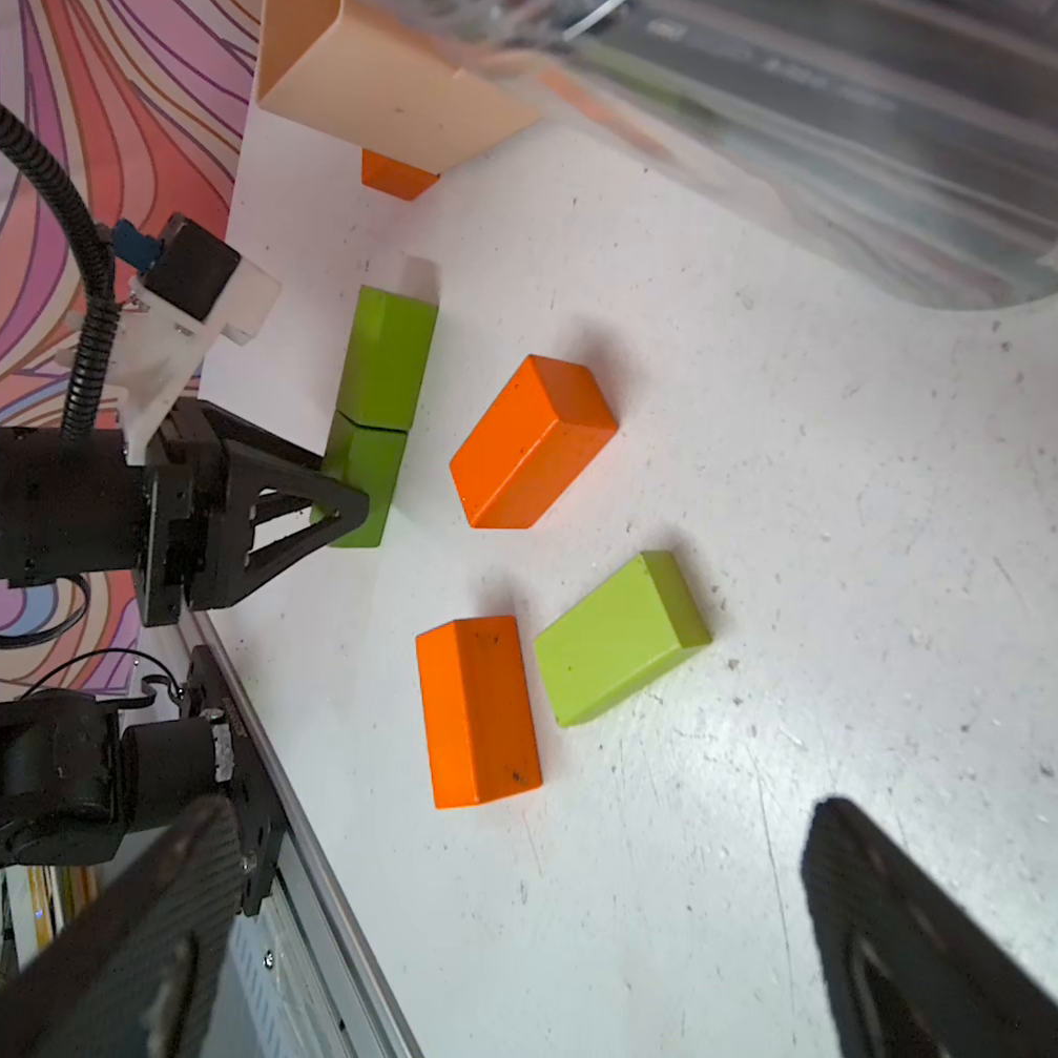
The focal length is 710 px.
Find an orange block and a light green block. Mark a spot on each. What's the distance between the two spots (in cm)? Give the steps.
Orange block: at (544, 429), depth: about 23.6 cm
Light green block: at (636, 626), depth: about 21.7 cm
Offset across the image: about 6.3 cm
Depth offset = 23.6 - 21.7 = 1.9 cm
Total distance = sqrt(offset across the image^2 + depth offset^2) = sqrt(6.3^2 + 1.9^2) = 6.6 cm
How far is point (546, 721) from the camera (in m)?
0.265
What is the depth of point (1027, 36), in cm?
9.7
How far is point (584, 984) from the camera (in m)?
0.238
